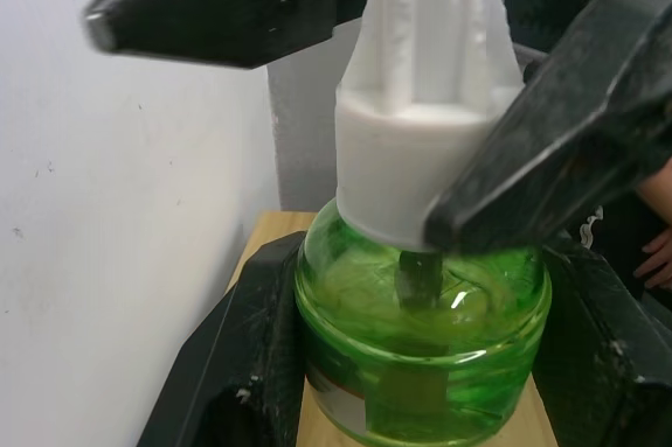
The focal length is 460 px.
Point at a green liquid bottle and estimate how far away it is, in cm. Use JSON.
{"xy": [422, 342], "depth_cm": 6.3}
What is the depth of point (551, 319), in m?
0.074
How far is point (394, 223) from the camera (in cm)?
6.1
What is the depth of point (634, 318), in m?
0.062
